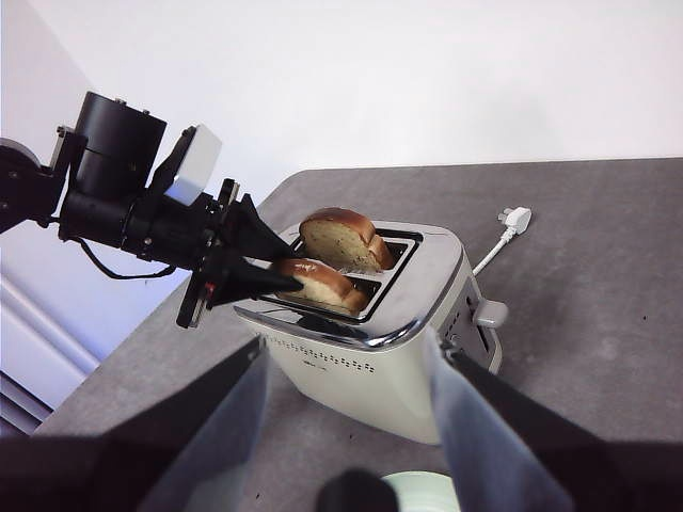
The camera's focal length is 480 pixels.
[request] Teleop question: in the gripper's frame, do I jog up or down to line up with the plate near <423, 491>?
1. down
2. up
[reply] 1
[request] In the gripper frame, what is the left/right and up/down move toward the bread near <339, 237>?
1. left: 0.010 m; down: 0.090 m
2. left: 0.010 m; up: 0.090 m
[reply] 1
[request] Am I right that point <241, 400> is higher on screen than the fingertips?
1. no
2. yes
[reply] 1
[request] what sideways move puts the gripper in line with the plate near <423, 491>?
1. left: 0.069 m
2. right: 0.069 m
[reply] 2
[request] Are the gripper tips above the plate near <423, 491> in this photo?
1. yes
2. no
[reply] 1
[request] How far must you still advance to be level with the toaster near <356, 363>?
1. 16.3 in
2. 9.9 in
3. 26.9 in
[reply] 2
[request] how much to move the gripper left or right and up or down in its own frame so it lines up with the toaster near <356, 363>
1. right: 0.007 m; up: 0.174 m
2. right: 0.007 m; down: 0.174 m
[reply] 2
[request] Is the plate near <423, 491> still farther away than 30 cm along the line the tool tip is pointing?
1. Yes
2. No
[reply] 2
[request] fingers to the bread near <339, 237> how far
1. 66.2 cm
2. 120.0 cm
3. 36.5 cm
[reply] 3
